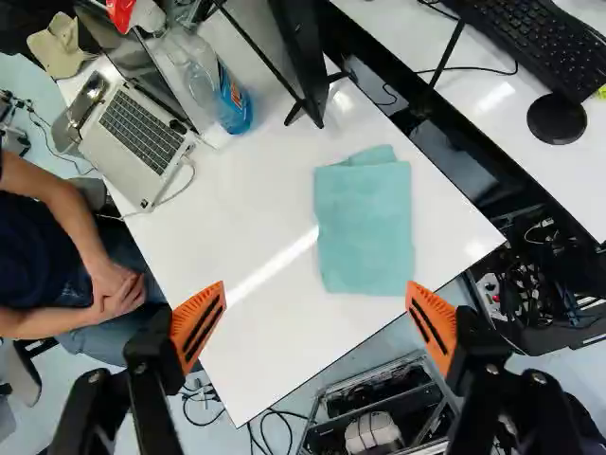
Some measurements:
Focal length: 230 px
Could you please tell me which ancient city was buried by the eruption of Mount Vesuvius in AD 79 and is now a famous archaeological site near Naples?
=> That city was Pompeii.
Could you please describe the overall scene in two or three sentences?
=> A gripper with two orange fingers is held over a white table with a folded teal cloth, a laptop and a plastic bottle on it. A person sits at the left with their hands together, and another desk with a black keyboard is at the upper right. Cables and electronic equipment can be seen below the tables.
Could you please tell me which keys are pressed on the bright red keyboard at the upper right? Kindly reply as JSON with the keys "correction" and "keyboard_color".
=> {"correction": "The keyboard at the upper right is not red, and nobody is seen pressing its keys.", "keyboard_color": "black"}
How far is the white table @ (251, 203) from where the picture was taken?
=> 19.0 inches
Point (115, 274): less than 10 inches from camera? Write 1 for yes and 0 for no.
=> 0
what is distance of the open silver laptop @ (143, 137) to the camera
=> 21.6 inches
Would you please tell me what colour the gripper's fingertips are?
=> The gripper's fingertips are orange.
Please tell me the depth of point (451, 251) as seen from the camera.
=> 15.2 inches
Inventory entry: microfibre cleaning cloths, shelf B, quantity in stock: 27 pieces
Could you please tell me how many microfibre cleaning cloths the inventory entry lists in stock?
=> 27 pieces
